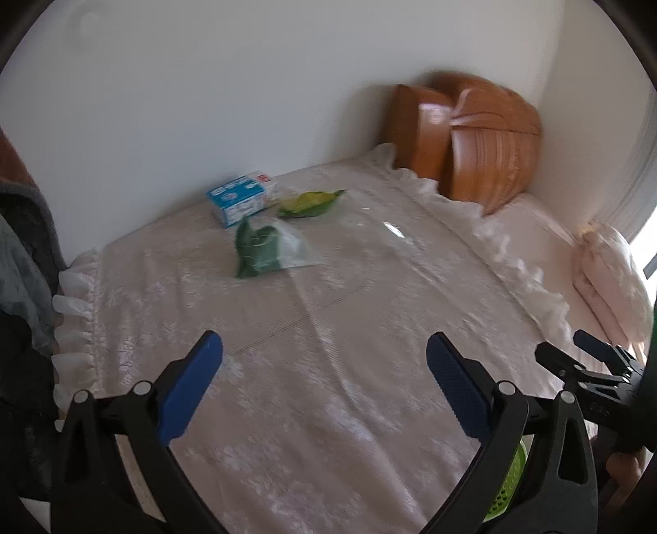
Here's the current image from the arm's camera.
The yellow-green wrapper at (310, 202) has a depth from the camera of 37.6 cm.
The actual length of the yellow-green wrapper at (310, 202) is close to 9.2 cm.
